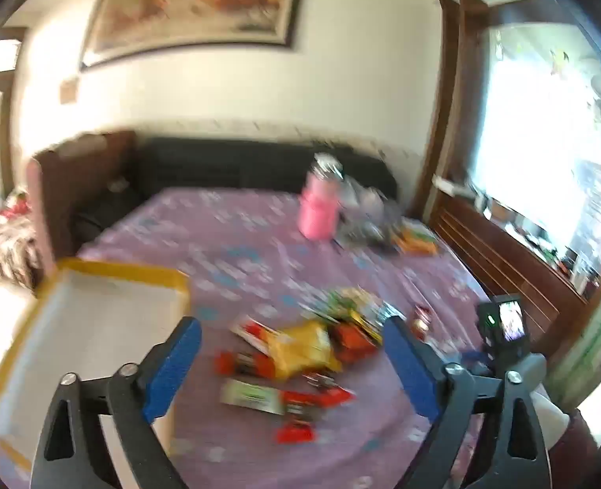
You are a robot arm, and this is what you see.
What's the camera depth reading for point (377, 145) (mm)? Roughly is fine. Number only.
1723

Estimate, in the real 3D scene, the distance from point (276, 352) to point (175, 252). Give it in mm. Roughly is fine. Number only.
285

Which one is deeper in the image, point (299, 459) or point (262, 189)?
point (262, 189)

Depth of point (276, 352) from the viewer (mm)? Roughly is fine. Number only.
267

please estimate depth for point (175, 252)
Give it in mm. Roughly is fine. Number only.
422

Depth to point (383, 293), please. Give it in mm. Roughly is fine. Number only.
427

Find out if point (291, 132) is farther than 4000 mm from the camera
no

